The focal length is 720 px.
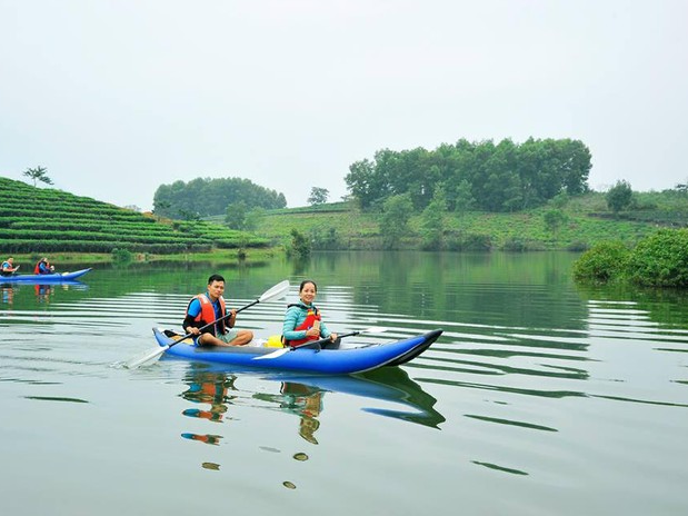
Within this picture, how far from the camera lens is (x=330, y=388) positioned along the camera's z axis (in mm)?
10076

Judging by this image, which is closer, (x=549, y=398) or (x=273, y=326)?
(x=549, y=398)

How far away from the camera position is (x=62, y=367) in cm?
1136

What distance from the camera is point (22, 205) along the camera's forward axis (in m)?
65.0

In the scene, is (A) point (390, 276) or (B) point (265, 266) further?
(B) point (265, 266)

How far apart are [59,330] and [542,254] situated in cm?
6526

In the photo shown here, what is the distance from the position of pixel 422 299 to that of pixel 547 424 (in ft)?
50.0

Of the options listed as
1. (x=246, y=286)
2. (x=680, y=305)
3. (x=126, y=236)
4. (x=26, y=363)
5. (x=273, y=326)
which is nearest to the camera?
(x=26, y=363)

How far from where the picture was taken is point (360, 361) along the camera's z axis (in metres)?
10.6

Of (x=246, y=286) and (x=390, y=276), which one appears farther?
(x=390, y=276)

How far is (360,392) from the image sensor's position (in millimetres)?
9907

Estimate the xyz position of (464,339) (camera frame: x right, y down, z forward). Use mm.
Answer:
(2449, 1668, 14719)

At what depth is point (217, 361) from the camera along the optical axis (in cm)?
1163

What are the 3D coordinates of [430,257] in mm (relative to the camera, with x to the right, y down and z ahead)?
(8002, -50, 66525)

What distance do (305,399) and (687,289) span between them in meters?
20.1

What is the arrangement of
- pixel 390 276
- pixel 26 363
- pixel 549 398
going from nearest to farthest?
pixel 549 398, pixel 26 363, pixel 390 276

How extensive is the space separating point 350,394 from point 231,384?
1856 mm

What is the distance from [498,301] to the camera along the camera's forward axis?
22.8m

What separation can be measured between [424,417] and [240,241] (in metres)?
62.2

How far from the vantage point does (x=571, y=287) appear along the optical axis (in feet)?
92.2

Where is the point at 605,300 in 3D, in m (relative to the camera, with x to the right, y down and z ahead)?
(8.13, 1.33, 22.55)

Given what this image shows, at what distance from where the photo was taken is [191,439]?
7.49m

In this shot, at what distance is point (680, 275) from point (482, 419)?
63.9ft
